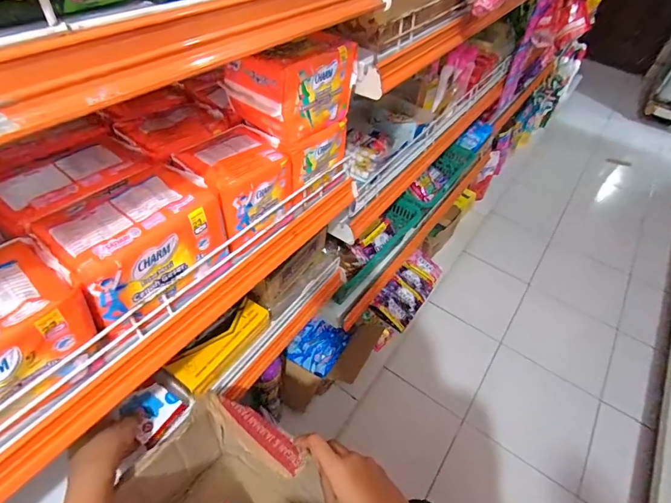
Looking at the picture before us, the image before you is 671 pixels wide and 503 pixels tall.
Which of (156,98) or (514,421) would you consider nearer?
(156,98)

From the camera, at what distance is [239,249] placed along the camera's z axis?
430 mm

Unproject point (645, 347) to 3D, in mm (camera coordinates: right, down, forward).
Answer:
(991, 308, 1268)

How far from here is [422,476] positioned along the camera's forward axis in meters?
1.020

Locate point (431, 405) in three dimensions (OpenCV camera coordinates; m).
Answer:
(0.261, 0.419, 1.082)

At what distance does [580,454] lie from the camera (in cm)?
106.2

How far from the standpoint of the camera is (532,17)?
3.362ft

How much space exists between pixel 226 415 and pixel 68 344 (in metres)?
0.225

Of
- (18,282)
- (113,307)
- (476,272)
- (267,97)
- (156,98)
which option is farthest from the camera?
(476,272)

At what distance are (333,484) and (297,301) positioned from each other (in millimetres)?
274

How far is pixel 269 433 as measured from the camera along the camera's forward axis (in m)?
0.470

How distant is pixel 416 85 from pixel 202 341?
646 millimetres

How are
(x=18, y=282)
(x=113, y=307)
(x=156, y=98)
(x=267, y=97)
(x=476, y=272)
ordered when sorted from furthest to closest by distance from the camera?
(x=476, y=272), (x=156, y=98), (x=267, y=97), (x=113, y=307), (x=18, y=282)

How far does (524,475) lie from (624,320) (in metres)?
0.722

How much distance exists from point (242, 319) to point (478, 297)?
1060 millimetres

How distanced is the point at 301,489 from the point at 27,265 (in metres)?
0.464

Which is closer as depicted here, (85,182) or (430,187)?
(85,182)

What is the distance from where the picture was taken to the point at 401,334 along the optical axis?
1111 millimetres

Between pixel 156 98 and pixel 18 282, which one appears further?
pixel 156 98

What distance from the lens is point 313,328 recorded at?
99.5 centimetres

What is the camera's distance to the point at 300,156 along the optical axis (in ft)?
1.474

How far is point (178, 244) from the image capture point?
1.145ft

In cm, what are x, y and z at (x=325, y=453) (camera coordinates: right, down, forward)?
(-1.1, 21.3, 41.9)
